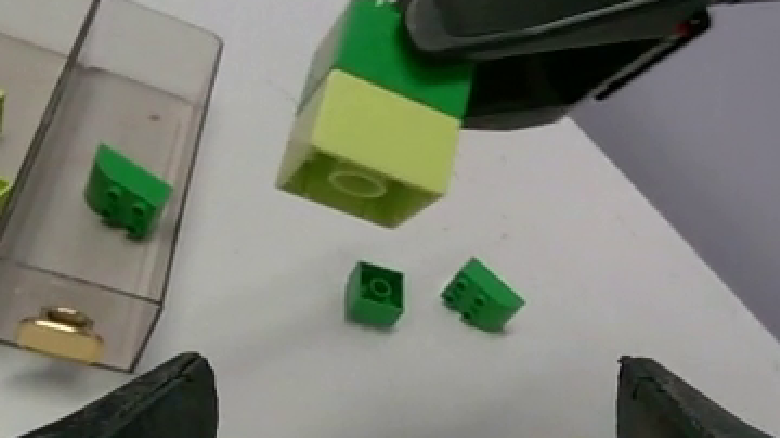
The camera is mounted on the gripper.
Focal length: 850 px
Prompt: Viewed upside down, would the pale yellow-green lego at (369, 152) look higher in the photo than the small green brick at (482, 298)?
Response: no

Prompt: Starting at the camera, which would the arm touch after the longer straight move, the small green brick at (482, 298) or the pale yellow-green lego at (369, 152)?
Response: the small green brick

